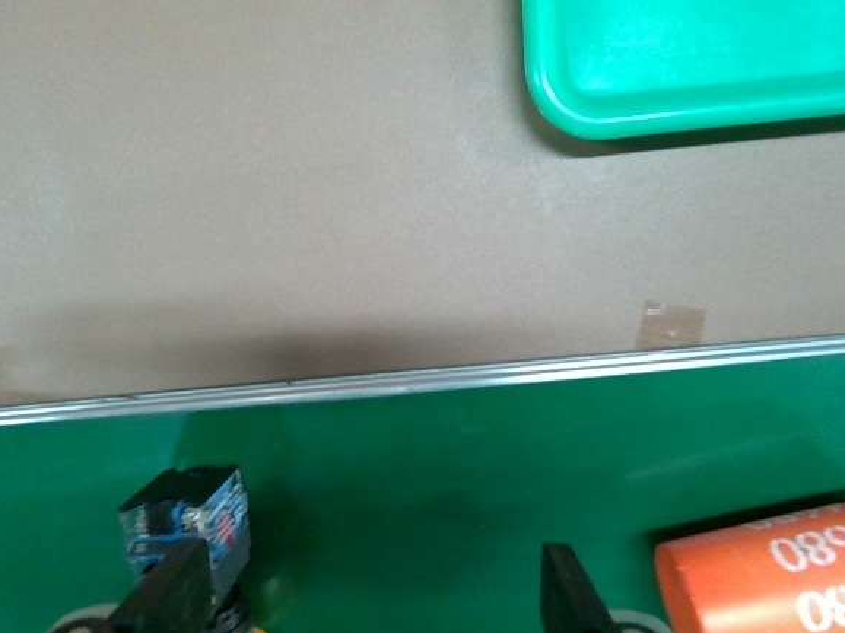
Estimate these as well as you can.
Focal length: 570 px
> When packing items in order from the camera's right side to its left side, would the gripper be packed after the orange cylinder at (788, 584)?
yes
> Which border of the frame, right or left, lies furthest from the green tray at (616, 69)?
left
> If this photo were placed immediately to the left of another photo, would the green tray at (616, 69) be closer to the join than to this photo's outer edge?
yes
